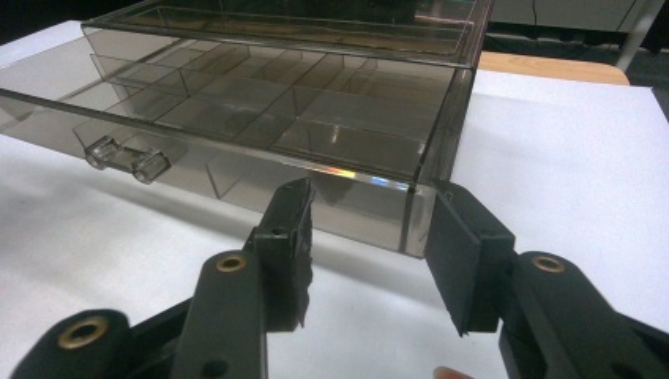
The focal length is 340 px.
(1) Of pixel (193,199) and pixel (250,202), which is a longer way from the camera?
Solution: Pixel (193,199)
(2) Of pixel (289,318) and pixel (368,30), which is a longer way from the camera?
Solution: Pixel (368,30)
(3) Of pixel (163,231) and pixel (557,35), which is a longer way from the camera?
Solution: Pixel (557,35)
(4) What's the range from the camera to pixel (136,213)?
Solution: 9.3 inches
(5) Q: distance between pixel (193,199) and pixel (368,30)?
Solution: 7.0 inches
